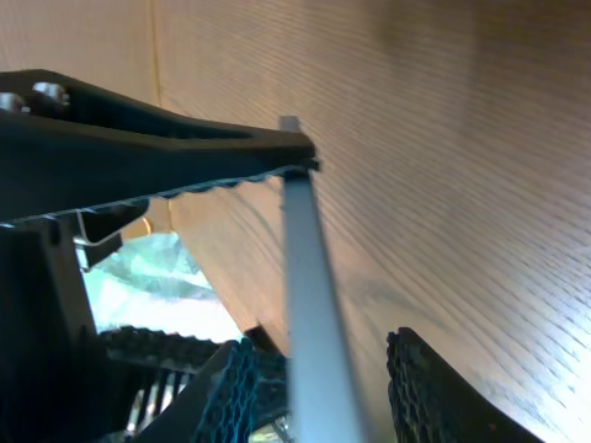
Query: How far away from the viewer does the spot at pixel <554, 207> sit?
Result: 16.1cm
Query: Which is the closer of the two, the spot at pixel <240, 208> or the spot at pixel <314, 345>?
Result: the spot at pixel <314, 345>
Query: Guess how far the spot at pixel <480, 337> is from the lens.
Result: 20.7cm
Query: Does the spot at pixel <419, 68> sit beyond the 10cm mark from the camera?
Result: yes
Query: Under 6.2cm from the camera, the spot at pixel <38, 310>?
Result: no
